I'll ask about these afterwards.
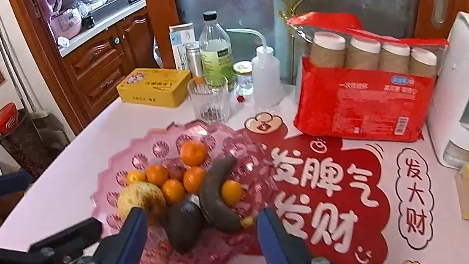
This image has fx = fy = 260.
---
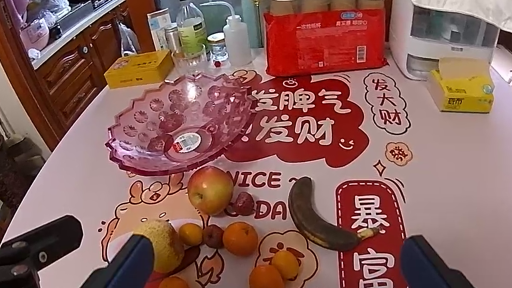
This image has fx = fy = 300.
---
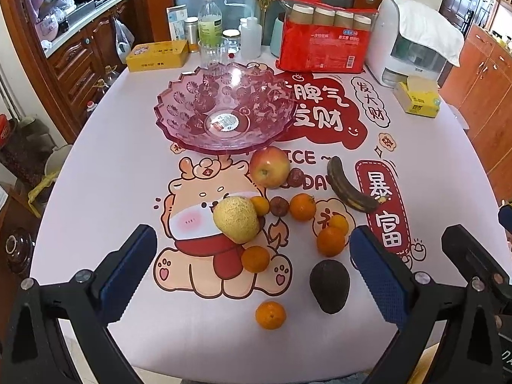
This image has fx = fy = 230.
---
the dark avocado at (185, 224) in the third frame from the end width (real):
5.7 centimeters.
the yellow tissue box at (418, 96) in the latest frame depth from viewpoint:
53.7 centimeters.
